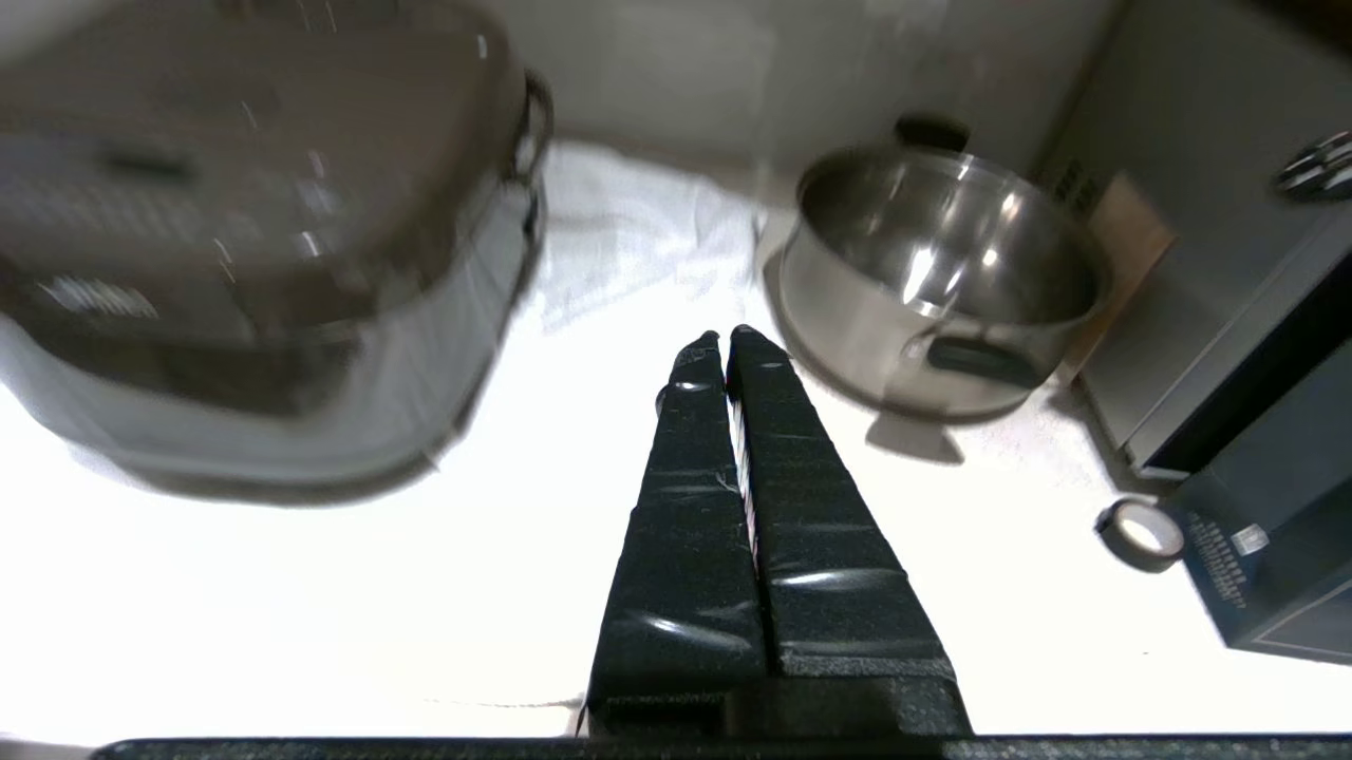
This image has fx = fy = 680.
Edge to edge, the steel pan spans 0.201 metres.
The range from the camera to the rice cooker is 0.280 metres.
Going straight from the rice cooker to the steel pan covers 0.528 metres.
